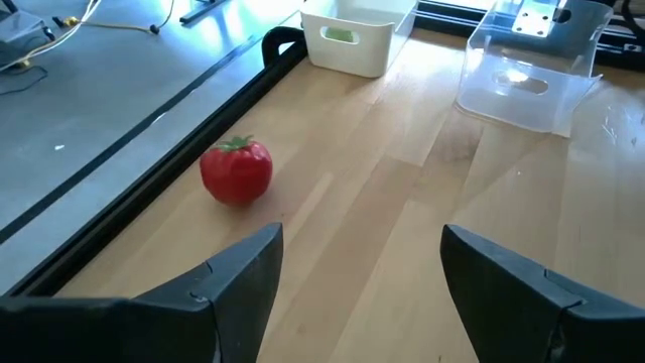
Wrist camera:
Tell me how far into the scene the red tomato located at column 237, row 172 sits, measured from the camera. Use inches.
11.6 inches

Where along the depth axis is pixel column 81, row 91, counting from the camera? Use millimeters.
1944 millimeters

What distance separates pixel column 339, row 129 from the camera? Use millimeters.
409 millimeters

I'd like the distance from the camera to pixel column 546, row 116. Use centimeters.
37.3 centimeters

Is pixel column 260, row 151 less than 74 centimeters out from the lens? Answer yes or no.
yes

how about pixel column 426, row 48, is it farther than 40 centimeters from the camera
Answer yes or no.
yes

